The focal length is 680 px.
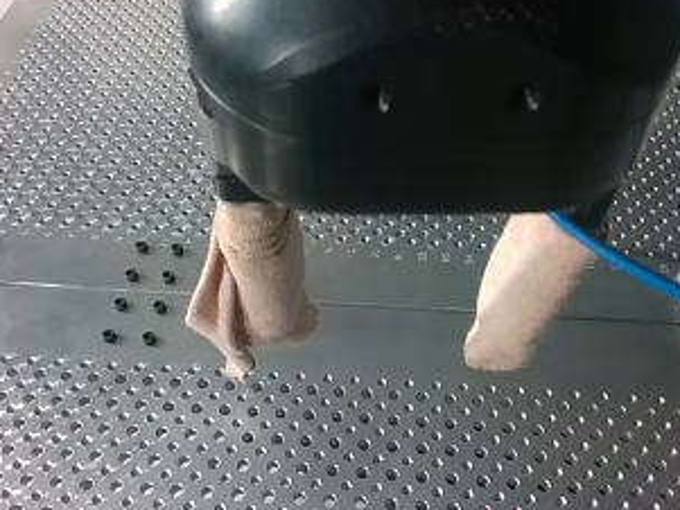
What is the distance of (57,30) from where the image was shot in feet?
2.628

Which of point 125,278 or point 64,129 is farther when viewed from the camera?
point 64,129

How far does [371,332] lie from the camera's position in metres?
0.526

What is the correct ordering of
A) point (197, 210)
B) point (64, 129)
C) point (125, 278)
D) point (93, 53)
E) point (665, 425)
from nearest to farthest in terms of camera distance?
1. point (665, 425)
2. point (125, 278)
3. point (197, 210)
4. point (64, 129)
5. point (93, 53)

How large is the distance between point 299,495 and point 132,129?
411mm

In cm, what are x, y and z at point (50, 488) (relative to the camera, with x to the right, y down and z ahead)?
(-18.9, 15.3, 45.0)

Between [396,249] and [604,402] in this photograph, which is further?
[396,249]

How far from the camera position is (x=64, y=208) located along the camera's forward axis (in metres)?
0.618

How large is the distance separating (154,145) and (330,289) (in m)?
0.247

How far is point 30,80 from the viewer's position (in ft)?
2.432

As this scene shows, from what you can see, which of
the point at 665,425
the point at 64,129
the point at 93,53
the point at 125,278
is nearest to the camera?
the point at 665,425

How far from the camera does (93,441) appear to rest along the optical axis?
47.2 cm

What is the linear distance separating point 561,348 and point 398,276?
13.9 cm

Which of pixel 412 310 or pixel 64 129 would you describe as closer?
pixel 412 310

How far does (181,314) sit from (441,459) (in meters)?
0.228

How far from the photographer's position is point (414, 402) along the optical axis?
1.598 ft

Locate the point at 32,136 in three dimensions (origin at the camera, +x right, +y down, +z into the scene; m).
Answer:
(-0.298, -0.115, 0.681)

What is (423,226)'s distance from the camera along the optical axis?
1.965ft

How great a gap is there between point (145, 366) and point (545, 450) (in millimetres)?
292

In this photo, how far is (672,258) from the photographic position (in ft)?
1.874

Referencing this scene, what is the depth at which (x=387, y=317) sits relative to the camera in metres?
0.536

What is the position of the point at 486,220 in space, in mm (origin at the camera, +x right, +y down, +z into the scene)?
(129, -31, 603)

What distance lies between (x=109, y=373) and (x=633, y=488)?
0.374 m
